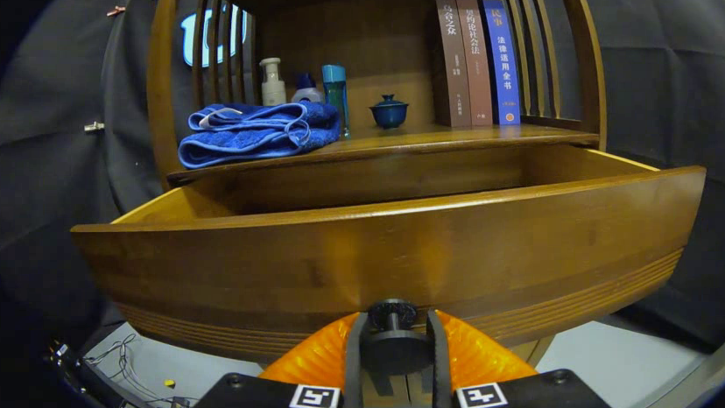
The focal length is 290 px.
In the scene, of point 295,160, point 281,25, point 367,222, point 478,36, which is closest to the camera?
point 367,222

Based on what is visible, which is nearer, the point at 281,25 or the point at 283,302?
the point at 283,302

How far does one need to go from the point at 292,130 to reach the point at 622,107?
887 mm

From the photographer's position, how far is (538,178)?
0.362m

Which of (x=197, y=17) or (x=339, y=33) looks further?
(x=339, y=33)

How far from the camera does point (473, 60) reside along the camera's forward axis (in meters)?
0.387

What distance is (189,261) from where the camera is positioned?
0.143 meters

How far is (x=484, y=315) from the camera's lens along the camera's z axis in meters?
0.146

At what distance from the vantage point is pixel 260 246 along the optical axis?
136 millimetres

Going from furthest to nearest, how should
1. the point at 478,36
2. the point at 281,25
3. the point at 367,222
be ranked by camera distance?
1. the point at 281,25
2. the point at 478,36
3. the point at 367,222

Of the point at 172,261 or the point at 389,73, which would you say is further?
the point at 389,73

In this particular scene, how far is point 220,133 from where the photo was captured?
0.295 m

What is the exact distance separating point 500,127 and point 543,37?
186 millimetres

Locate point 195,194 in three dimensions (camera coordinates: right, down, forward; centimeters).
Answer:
(-21.1, -1.1, 31.8)

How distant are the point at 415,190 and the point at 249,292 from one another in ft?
1.051

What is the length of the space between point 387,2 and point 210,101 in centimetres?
44.5

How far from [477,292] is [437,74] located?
47.8 centimetres

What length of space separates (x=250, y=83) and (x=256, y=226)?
0.552m

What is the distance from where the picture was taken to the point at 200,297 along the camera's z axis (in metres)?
0.152

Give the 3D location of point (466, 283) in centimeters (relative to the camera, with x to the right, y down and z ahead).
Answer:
(5.3, 4.8, 13.8)

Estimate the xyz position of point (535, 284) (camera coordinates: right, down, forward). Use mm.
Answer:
(98, 55, 138)

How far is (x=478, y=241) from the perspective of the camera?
0.425ft

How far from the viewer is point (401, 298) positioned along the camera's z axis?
14.2 centimetres
